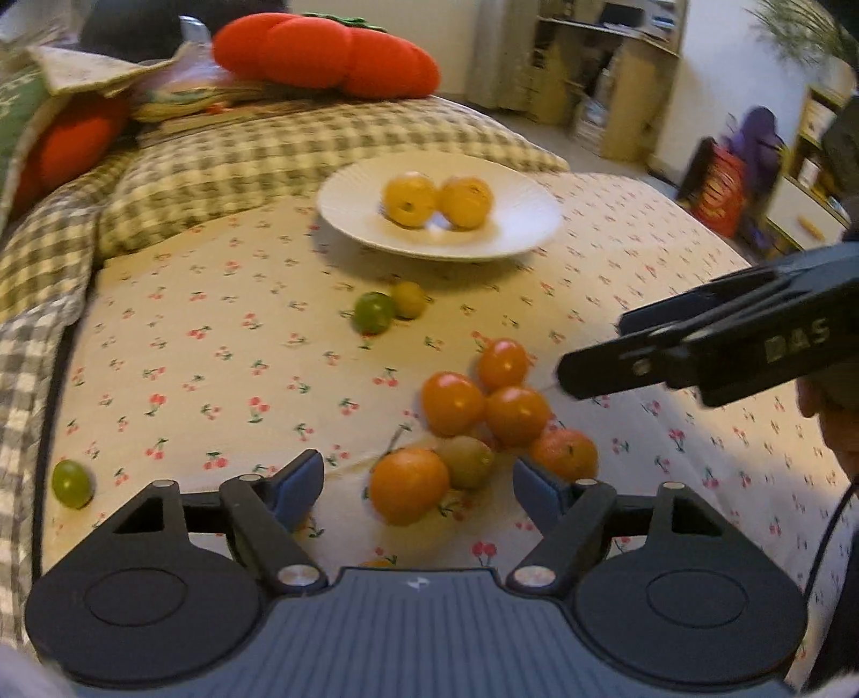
A gripper closing on the green fruit at [374, 313] needs an opening of about 3 cm.
Measured from the camera, the small yellow fruit at [409, 197] is 32 cm away.
A straight line from the green fruit at [374, 313] to the cherry-print cloth at [221, 357] would be 11 cm long.
